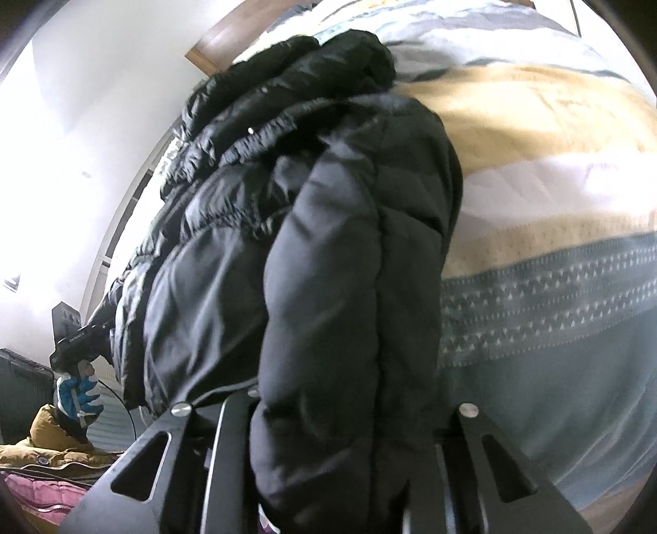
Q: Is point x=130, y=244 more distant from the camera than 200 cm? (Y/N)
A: N
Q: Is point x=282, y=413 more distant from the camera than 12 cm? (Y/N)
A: N
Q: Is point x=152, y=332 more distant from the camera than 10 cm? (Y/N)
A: Y
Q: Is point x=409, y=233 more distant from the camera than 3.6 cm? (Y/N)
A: Y
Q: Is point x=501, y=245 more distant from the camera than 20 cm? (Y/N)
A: N
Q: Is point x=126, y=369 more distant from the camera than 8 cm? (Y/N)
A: Y
